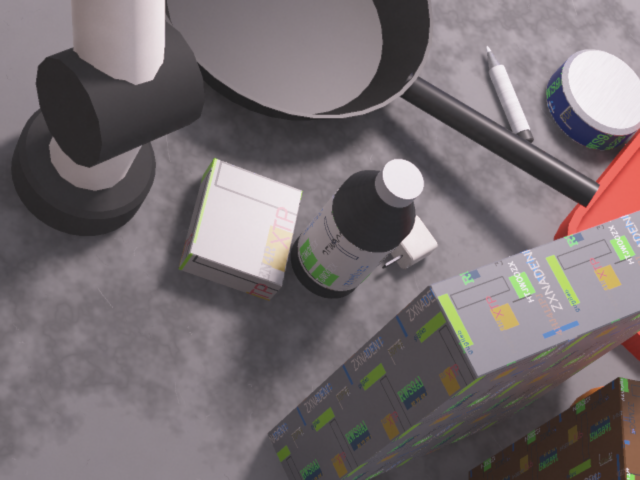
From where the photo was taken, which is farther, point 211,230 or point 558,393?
point 558,393

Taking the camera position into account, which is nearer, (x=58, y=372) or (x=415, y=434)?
(x=415, y=434)

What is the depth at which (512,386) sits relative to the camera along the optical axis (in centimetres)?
85.6

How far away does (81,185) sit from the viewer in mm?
954

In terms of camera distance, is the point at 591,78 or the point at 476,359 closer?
the point at 476,359

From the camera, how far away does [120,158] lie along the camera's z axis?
3.040 feet

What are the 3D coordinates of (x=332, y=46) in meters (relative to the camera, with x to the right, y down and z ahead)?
(0.010, -0.158, 1.136)

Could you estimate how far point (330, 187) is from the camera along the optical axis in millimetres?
1079

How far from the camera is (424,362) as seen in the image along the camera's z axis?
77.9 centimetres

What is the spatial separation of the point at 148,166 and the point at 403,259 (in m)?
0.21

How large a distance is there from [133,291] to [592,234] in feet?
1.10

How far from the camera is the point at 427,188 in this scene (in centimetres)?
111.4

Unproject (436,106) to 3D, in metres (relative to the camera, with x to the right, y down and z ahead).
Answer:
(0.092, -0.105, 1.095)

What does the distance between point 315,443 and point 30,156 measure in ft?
0.90

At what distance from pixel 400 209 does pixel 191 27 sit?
0.845 feet

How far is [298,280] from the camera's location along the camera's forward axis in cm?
103.2

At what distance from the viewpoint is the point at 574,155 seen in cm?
119.0
